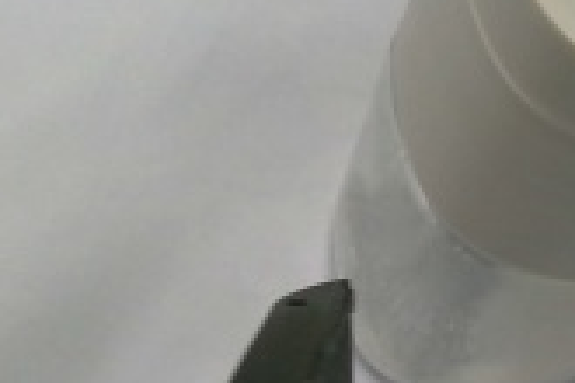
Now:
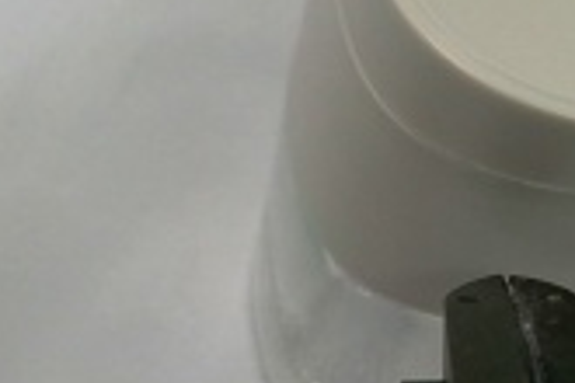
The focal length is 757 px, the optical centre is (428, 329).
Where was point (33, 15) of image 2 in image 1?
[116, 7]
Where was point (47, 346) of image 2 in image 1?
[154, 310]
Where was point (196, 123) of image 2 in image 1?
[271, 107]
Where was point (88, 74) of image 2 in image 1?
[171, 62]
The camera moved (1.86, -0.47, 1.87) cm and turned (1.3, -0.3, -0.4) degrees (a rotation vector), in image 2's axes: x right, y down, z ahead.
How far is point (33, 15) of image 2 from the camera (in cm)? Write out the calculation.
Match in image 1: (116, 7)
Lens distortion: small
Corrected for the turn = (116, 7) rotated by (-1.3, 0.3, 0.4) degrees = (126, 26)
Disparity in x = 126 - 33 = 93 px
Pixels from centre = 126 - 428 = -302 px
Depth = (focal length * move right - pixels from centre * move ahead) / disparity = (757 * 1.86 - (-302) * 1.87) / 93 = (1408.02 - (-564.74)) / 93 = 1972.76 / 93 = 21.2 cm
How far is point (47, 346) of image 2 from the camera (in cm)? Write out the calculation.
Match in image 1: (154, 310)
Lens distortion: small
Corrected for the turn = (154, 310) rotated by (-1.3, 0.3, 0.4) degrees = (159, 325)
Disparity in x = 159 - 47 = 112 px
Pixels from centre = 159 - 428 = -269 px
Depth = (focal length * move right - pixels from centre * move ahead) / disparity = (757 * 1.86 - (-269) * 1.87) / 112 = (1408.02 - (-503.03)) / 112 = 1911.05 / 112 = 17.1 cm
